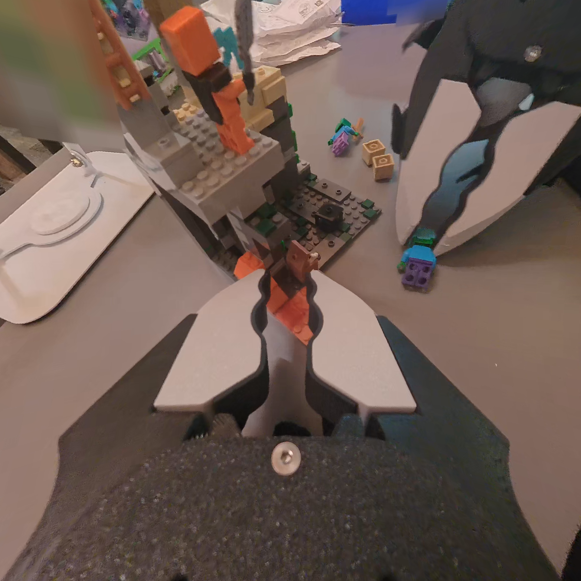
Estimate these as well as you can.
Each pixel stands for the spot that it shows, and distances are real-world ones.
Between point (90, 240) and point (402, 211), the distance is 0.287 m.
From where the picture was taken, point (412, 215) is about 0.161 m away.
The direct distance between point (324, 124) and point (230, 161) works out to 0.232 m.
Looking at point (426, 116) and point (324, 124), the camera sits closer to point (426, 116).
Point (230, 161) is at a depth of 0.111 m.
From the camera, point (90, 240) is more distant than point (235, 289) by 0.136 m.
